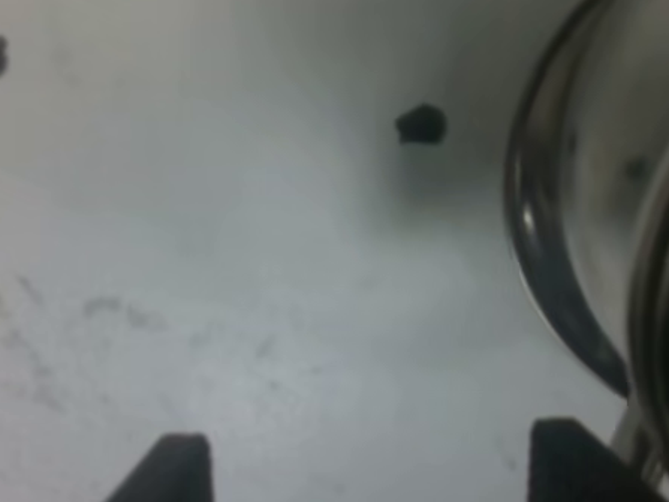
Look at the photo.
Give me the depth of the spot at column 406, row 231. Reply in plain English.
That's 17.6 cm.

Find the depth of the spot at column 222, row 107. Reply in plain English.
About 17.6 cm.

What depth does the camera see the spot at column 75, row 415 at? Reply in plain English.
Roughly 19.9 cm.

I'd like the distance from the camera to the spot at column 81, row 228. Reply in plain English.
Roughly 18.8 cm.

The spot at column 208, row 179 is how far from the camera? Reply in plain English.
Roughly 18.0 cm.

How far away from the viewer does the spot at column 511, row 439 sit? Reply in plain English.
Approximately 18.3 cm.

